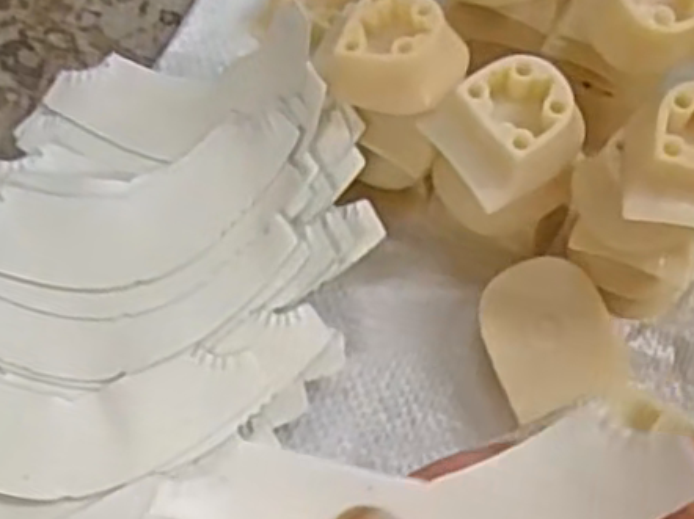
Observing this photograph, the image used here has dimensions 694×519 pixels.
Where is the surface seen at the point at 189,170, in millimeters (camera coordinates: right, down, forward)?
(-50, -28, 318)

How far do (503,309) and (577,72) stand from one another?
0.099 metres

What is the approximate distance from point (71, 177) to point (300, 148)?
79 mm

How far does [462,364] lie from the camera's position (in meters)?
0.309

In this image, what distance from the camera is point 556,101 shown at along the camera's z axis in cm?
28.5

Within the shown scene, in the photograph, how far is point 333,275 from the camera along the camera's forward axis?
30.5 centimetres

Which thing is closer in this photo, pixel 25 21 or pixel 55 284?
pixel 55 284

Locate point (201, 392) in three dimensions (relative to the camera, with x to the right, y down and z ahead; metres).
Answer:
(-0.044, 0.041, 0.294)

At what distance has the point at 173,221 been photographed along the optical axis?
12.24 inches

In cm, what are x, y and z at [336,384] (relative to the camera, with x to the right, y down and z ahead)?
(-0.3, 4.1, 31.1)

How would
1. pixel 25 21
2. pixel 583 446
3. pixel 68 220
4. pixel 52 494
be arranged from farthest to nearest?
pixel 25 21 → pixel 68 220 → pixel 52 494 → pixel 583 446

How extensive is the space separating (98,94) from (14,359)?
98 millimetres

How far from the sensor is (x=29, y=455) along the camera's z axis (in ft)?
0.957

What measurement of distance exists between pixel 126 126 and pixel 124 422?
0.104 meters

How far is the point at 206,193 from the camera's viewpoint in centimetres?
31.2

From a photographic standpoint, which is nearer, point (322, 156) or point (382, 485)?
point (382, 485)

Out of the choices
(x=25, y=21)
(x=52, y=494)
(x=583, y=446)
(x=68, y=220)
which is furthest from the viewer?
(x=25, y=21)

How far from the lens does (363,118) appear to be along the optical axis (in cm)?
31.2

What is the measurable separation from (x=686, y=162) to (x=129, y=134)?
7.19 inches

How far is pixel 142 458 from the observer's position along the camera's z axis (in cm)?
29.0

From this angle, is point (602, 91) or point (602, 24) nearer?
point (602, 24)

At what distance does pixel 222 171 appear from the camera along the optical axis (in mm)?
314

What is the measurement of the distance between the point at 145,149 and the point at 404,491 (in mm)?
170
